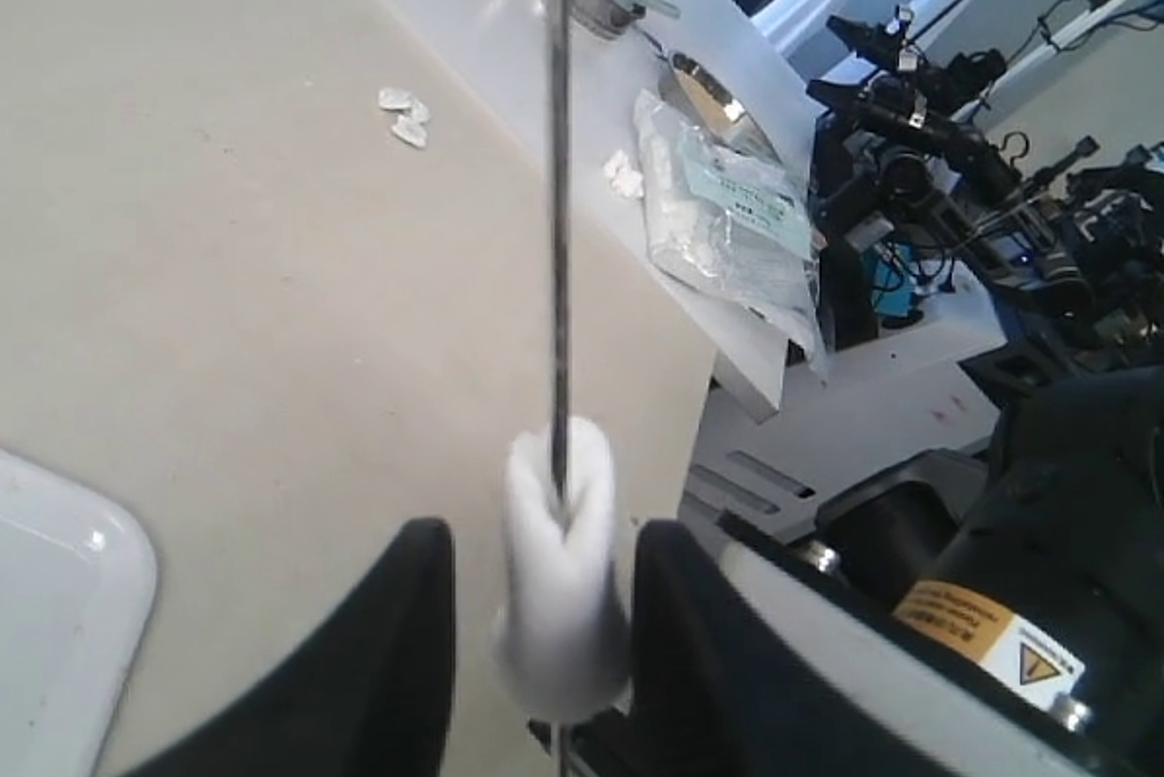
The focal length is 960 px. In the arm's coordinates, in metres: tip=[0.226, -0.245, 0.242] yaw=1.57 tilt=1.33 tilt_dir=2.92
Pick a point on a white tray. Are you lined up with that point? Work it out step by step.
White tray: pixel (37, 569)
Spot straight below the gripper: (550, 586)
Error right in the image ≈ -0.011 m
Error up in the image ≈ 0.140 m
Image right, in the arm's axes = (cos(yaw), sin(yaw)) = (cos(1.57), sin(1.57)) = (0.001, 1.000)
Image up, in the arm's axes = (-sin(yaw), cos(yaw)) = (-1.000, 0.001)
Move = error right · image right + error up · image up = -0.011 · (0.001, 1.000) + 0.140 · (-1.000, 0.001) = (-0.140, -0.011) m
New position = tip + move = (0.226, -0.245) + (-0.140, -0.011) = (0.086, -0.256) m
Distance to move = √((-0.140)² + (-0.011)²) = 0.140 m
Lined up (within 0.02 m)? 0.140 ≥ 0.02, so no
